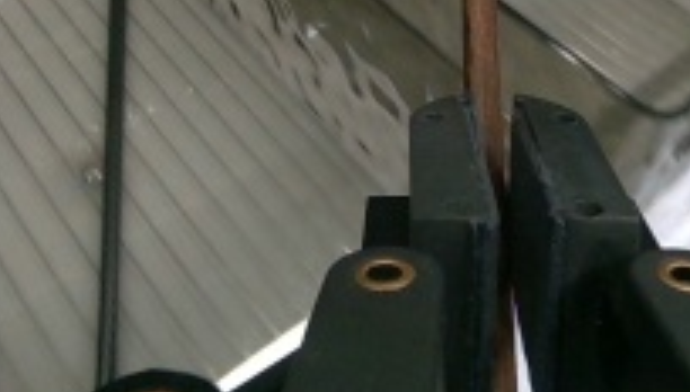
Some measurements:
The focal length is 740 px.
Prompt: What's the 3D distance pixel <238, 25> to pixel <35, 130>, in cm? Round it.
Response: 8

Prompt: What's the 3D distance pixel <224, 15> to pixel <312, 180>, in cm? Round it.
Response: 9

Prompt: What's the 3D distance pixel <255, 55> to pixel <573, 184>, in cm? Round it.
Response: 22

Prompt: Depth of pixel <208, 45> from the viewer, in cm? Round it.
Response: 29

Prompt: How far away does pixel <255, 55> sit from the point where this was shot, in cm? Round it.
Response: 29

Prompt: Quick one: depth of pixel <312, 180>, in cm? Round it.
Response: 26

Prompt: Compute the depth of pixel <238, 25> in camera coordinates. Give it in cm. Round it.
Response: 29

